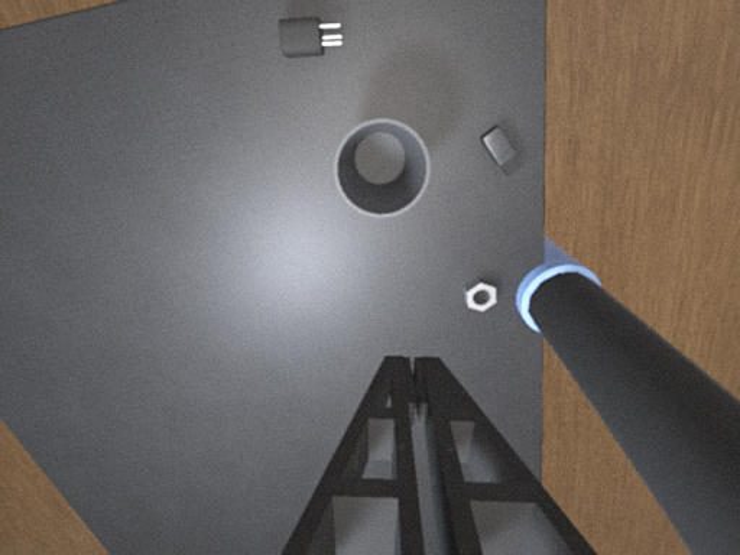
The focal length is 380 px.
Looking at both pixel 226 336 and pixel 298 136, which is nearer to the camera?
pixel 298 136

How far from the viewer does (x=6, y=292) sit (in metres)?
0.45

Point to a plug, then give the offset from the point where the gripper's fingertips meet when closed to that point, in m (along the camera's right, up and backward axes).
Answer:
[305,36], offset (-0.065, 0.226, -0.213)

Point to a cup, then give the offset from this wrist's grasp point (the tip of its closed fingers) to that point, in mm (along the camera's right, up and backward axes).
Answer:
[382,168], offset (1, 135, -281)

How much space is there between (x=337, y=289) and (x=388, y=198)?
13.9 cm

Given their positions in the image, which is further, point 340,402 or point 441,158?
point 340,402

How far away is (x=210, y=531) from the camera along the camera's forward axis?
0.64 metres

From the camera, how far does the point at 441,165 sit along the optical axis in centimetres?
38.7

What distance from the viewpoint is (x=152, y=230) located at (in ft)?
1.37

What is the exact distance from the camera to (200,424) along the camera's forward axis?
539mm

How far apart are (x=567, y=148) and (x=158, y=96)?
1.18 meters

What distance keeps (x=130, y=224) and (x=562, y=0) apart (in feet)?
3.97

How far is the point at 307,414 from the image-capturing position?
0.53m

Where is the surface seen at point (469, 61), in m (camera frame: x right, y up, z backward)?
(0.091, 0.199, -0.347)

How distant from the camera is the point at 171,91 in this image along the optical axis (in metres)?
0.36

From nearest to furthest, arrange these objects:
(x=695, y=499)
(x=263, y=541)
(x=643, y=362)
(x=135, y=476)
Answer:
(x=695, y=499) < (x=643, y=362) < (x=135, y=476) < (x=263, y=541)

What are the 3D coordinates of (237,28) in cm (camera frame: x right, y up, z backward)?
(-11.8, 22.2, -33.7)

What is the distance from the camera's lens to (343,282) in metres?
0.44

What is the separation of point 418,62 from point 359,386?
385 millimetres

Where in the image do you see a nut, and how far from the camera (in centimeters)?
(484,298), 44.5 centimeters
